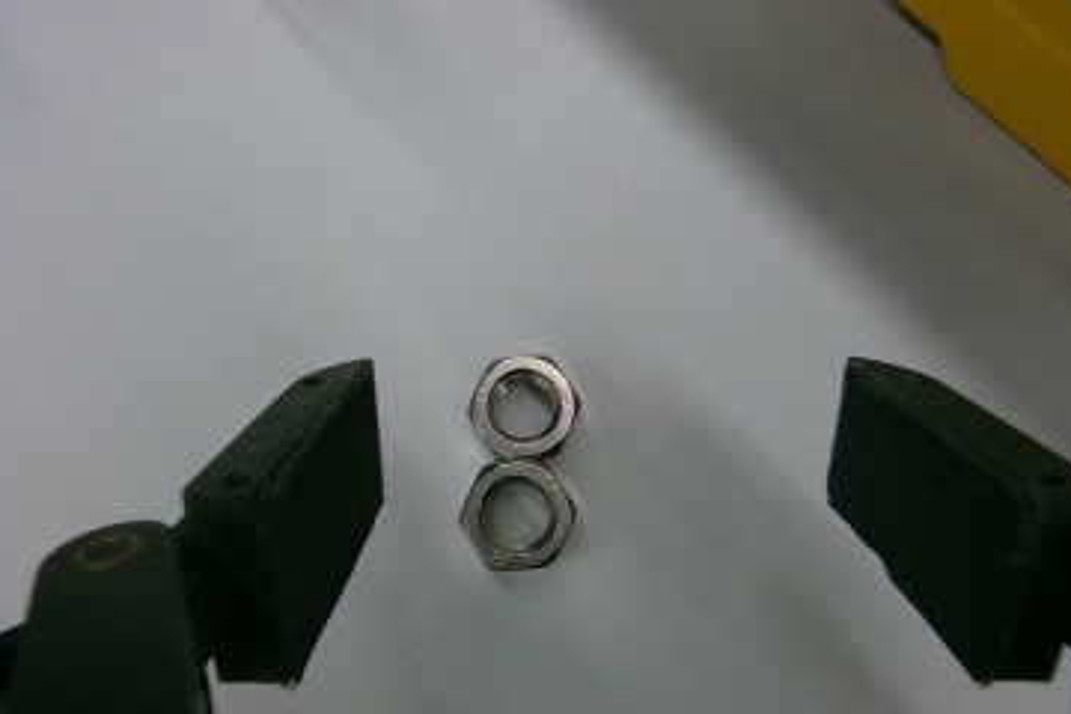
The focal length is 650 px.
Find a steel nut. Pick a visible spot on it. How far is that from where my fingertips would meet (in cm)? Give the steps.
Where the fingertips would meet: pixel (603, 394), depth ≈ 11.2 cm
Steel nut: pixel (507, 557), depth ≈ 12.5 cm
Ahead = object depth − fingertip depth = 12.5 − 11.2 = 1.3 cm
Right of the fingertips ≈ -1.8 cm
Down from the fingertips ≈ 3.2 cm
Straight-line distance = √(ahead² + right² + down²) = √(1.3² + (-1.8)² + 3.2²) = 3.9 cm
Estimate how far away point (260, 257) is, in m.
0.15
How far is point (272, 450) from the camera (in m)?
0.07
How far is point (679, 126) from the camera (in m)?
0.15
